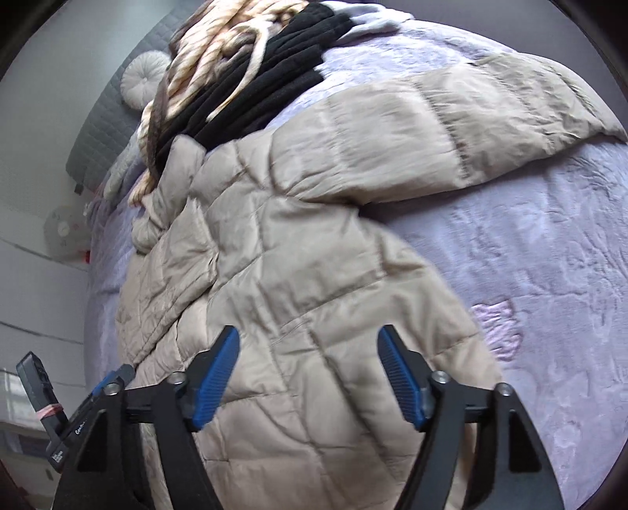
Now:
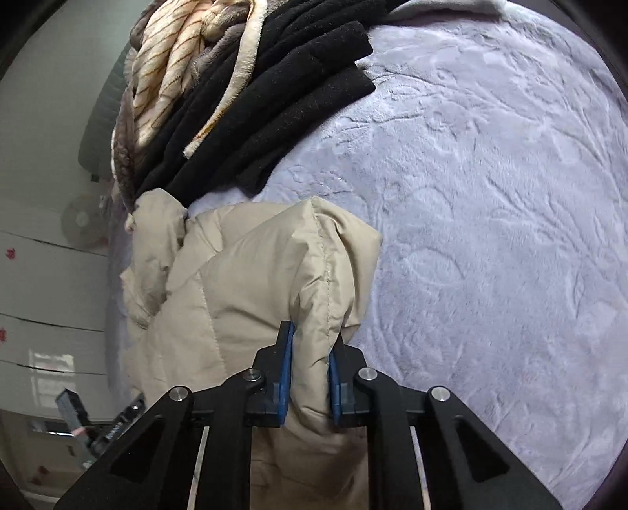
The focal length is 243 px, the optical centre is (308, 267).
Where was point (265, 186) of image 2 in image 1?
[263, 130]
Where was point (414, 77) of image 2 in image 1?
[345, 69]
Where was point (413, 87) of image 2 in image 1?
[343, 74]
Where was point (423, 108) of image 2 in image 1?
[346, 80]
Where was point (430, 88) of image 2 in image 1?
[352, 72]
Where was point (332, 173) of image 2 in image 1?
[302, 114]
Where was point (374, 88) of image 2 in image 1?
[323, 79]
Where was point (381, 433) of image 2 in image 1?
on the gripper
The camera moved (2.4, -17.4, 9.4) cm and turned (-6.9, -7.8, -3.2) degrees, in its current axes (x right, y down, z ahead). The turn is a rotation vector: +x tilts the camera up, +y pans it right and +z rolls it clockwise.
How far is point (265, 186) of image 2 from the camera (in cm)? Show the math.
Same point in image 1: (263, 130)
Lens distortion: too large to triangulate
Depth ~ 20.0 cm
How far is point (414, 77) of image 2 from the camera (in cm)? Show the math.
Same point in image 1: (345, 69)
Lens distortion: too large to triangulate
Depth ~ 12.1 cm
